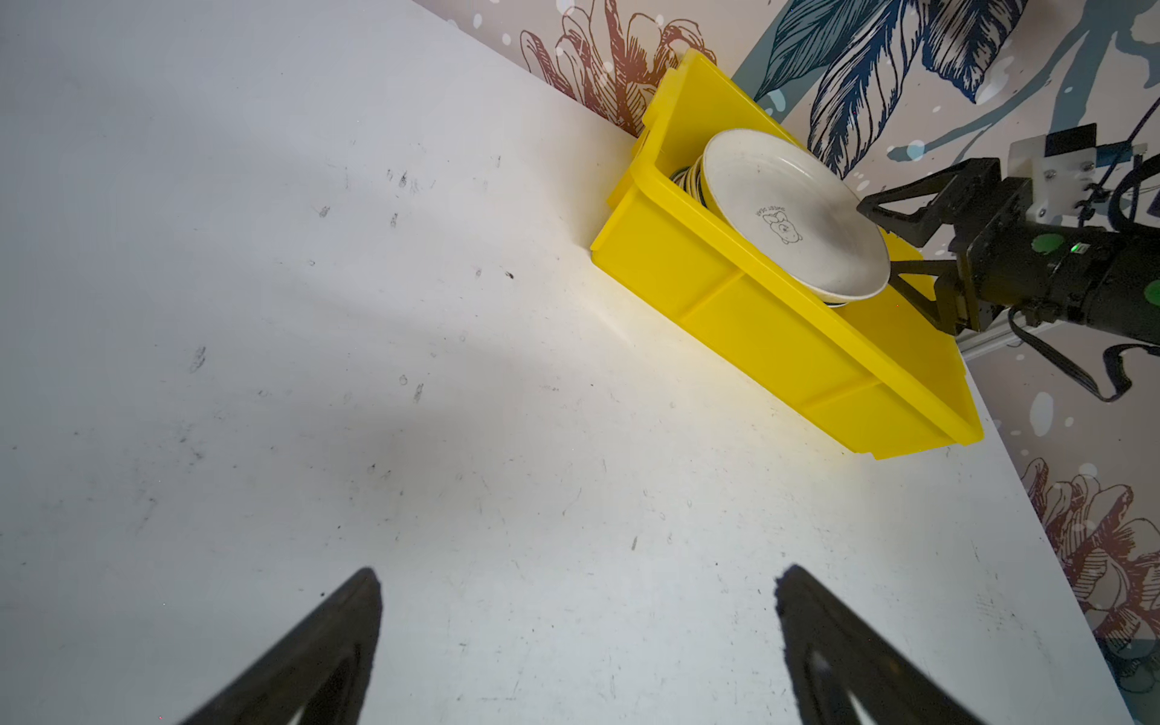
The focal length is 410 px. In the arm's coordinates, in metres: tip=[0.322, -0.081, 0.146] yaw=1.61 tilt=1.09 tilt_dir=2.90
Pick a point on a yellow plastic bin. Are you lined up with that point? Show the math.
Yellow plastic bin: pixel (860, 364)
Going straight down, the gripper lands at: (440, 608)
Offset right in the image ~ 0.283 m
Offset up in the image ~ 0.158 m
Image right, in the arm's axes = (cos(yaw), sin(yaw)) = (cos(1.61), sin(1.61)) = (-0.039, 0.999)
Image up, in the arm's axes = (-sin(yaw), cos(yaw)) = (-0.999, -0.039)
Move = offset right * image right + offset up * image up = 0.283 * (-0.039, 0.999) + 0.158 * (-0.999, -0.039) = (-0.169, 0.277) m
Goal = tip + move = (0.322, -0.081) + (-0.169, 0.277) = (0.153, 0.196) m
Length of the move = sqrt((-0.169)**2 + 0.277**2) = 0.324 m
Lined up (within 0.02 m)? 0.324 >= 0.02, so no
